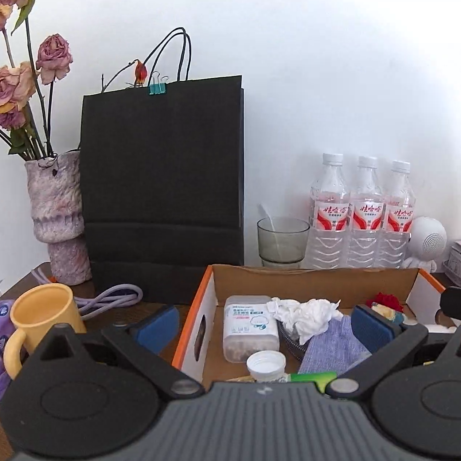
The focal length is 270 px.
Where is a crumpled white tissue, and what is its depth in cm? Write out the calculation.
Location: (305, 315)
Opposite edges: (302, 345), (304, 302)
Span in pixels = sqrt((304 - 302)^2 + (345 - 302)^2) = 43 px
Actual span: about 5.1 cm
Distance = focal length * actual span / span in pixels = 270 * 5.1 / 43 = 32.0 cm
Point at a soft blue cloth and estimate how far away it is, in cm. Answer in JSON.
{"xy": [335, 343], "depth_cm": 29.0}
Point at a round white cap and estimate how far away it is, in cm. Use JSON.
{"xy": [266, 364], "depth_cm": 26.5}
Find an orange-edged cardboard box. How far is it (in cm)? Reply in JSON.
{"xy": [315, 279], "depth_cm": 38.7}
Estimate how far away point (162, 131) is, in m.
0.33
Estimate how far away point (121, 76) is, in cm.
34.5
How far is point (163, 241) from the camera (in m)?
0.38
